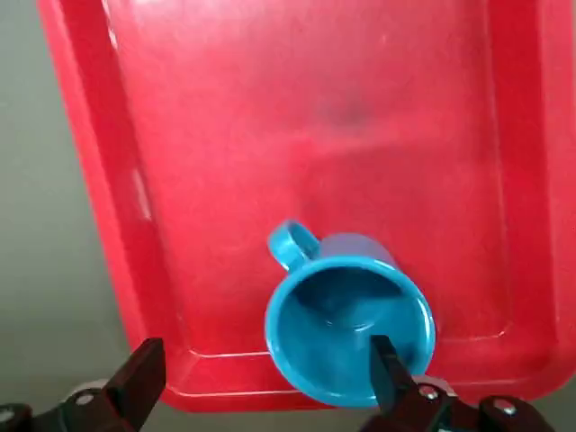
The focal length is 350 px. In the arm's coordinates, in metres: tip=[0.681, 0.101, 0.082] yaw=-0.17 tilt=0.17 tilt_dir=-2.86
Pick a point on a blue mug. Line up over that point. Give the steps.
Blue mug: pixel (345, 292)
Where the gripper would land: (273, 331)
Gap right in the picture ≈ 0.033 m
Gap up in the picture ≈ -0.005 m (as if seen from straight overhead; perspective puts the point's pixel above the landing spot)
Picture right, in the arm's axes = (cos(yaw), sin(yaw)) = (cos(-0.17), sin(-0.17)) = (0.986, -0.169)
Picture up, in the arm's axes = (-sin(yaw), cos(yaw)) = (0.169, 0.986)
Move = gap right × picture right + gap up × picture up = 0.033 × (0.986, -0.169) + (-0.005) × (0.169, 0.986) = (0.032, -0.011) m
Goal = tip + move = (0.681, 0.101) + (0.032, -0.011) = (0.713, 0.090) m
Distance to move = √(0.032² + (-0.011)²) = 0.034 m
Lined up before moving (within 0.02 m)? 0.034 ≥ 0.02, so no
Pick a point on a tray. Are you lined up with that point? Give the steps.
Tray: pixel (409, 123)
Where the gripper would land: (273, 331)
Gap right in the picture ≈ 0.068 m
Gap up in the picture ≈ 0.097 m
Picture right, in the arm's axes = (cos(yaw), sin(yaw)) = (cos(-0.17), sin(-0.17)) = (0.986, -0.169)
Picture up, in the arm's axes = (-sin(yaw), cos(yaw)) = (0.169, 0.986)
Move = gap right × picture right + gap up × picture up = 0.068 × (0.986, -0.169) + 0.097 × (0.169, 0.986) = (0.083, 0.084) m
Goal = tip + move = (0.681, 0.101) + (0.083, 0.084) = (0.764, 0.185) m
Distance to move = √(0.083² + 0.084²) = 0.118 m
Lined up (within 0.02 m)? 0.118 ≥ 0.02, so no
